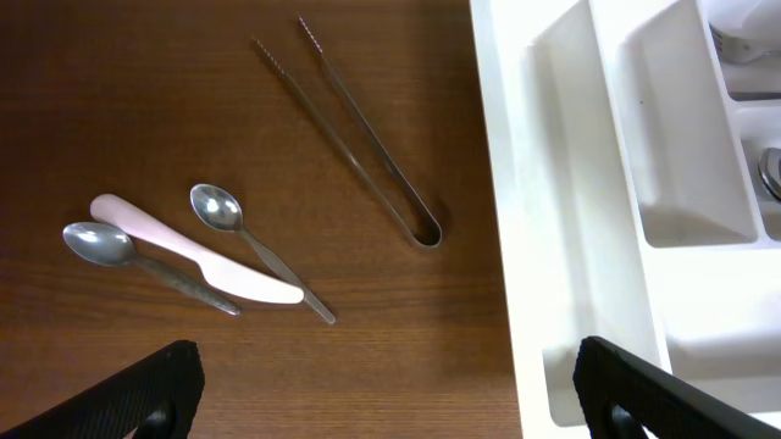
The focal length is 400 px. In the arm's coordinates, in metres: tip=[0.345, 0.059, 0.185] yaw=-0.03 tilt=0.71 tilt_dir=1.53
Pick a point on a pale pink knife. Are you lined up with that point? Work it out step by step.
Pale pink knife: at (190, 249)
Going straight down, the gripper lands at: (386, 335)
Error right in the image ≈ -0.146 m
Error up in the image ≈ 0.059 m
Image right, in the arm's axes = (cos(yaw), sin(yaw)) = (cos(-0.03), sin(-0.03)) = (1.000, -0.030)
Image up, in the arm's axes = (-sin(yaw), cos(yaw)) = (0.030, 1.000)
Move = error right * image right + error up * image up = -0.146 * (1.000, -0.030) + 0.059 * (0.030, 1.000) = (-0.144, 0.063) m
New position = tip + move = (0.345, 0.059) + (-0.144, 0.063) = (0.201, 0.122) m
Distance to move = sqrt((-0.144)^2 + 0.063^2) = 0.157 m
Lined up (within 0.02 m)? 0.157 >= 0.02, so no
